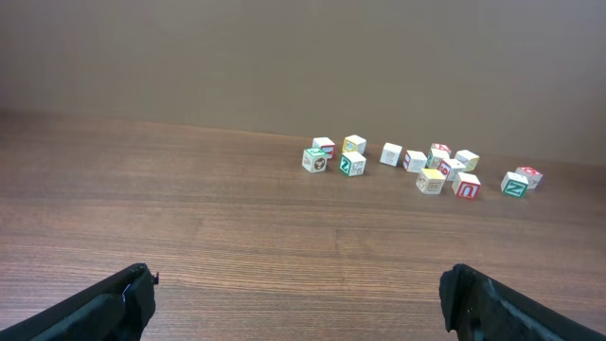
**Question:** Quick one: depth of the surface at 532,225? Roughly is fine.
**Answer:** ~45 cm

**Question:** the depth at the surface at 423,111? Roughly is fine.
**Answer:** ~61 cm

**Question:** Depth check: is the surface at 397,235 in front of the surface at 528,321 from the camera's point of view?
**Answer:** no

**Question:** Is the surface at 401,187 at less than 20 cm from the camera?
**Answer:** no

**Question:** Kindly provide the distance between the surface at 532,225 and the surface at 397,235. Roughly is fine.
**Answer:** ~23 cm

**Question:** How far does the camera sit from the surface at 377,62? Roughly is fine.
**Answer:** ~56 cm

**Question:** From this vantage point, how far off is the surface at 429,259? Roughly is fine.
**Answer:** ~36 cm

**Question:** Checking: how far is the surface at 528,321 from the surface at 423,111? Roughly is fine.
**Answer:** ~60 cm

